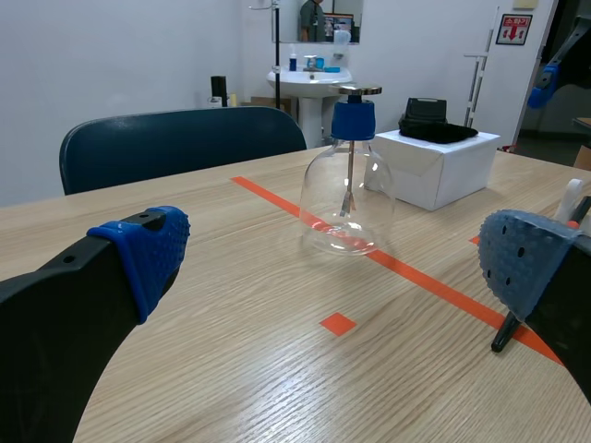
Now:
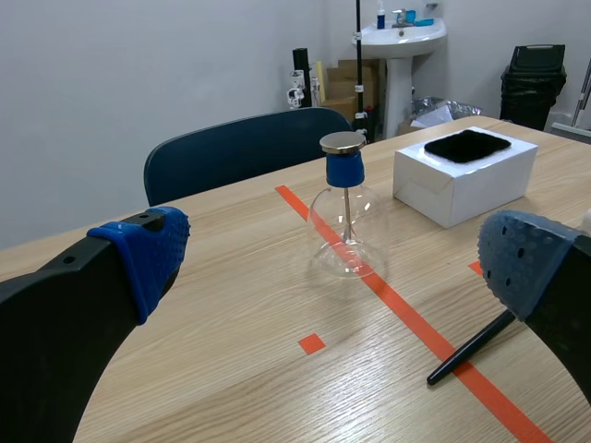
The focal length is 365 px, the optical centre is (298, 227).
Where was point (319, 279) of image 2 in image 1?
[317, 258]
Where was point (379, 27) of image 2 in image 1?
[291, 69]
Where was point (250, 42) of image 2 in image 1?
[165, 64]
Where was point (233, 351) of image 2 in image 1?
[235, 341]
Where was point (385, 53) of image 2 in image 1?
[298, 91]
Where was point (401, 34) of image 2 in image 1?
[311, 77]
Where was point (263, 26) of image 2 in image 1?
[179, 50]
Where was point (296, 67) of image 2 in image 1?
[214, 94]
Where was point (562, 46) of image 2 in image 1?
[444, 101]
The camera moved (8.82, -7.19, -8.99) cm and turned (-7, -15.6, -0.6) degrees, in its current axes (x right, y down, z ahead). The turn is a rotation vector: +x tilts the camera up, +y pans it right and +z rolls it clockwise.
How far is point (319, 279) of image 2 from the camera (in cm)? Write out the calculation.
In image 1: (317, 258)
Lens distortion: small
Corrected for the turn = (317, 258) rotated by (7, 15.6, 0.6) degrees = (420, 214)
Shift in x = 420 - 319 = 101 px
Pixels from centre = 420 - 298 = 122 px
Depth = (focal length · move right - pixels from centre · move ahead) / shift = (365 · 8.82 - 122 · (-8.99)) / 101 = (3219.3 - (-1096.78)) / 101 = 4316.08 / 101 = 42.7 cm
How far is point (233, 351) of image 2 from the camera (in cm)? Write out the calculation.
In image 1: (235, 341)
Lens distortion: small
Corrected for the turn = (235, 341) rotated by (7, 15.6, 0.6) degrees = (335, 292)
Shift in x = 335 - 233 = 102 px
Pixels from centre = 335 - 298 = 37 px
Depth = (focal length · move right - pixels from centre · move ahead) / shift = (365 · 8.82 - 37 · (-8.99)) / 102 = (3219.3 - (-332.63)) / 102 = 3551.93 / 102 = 34.8 cm
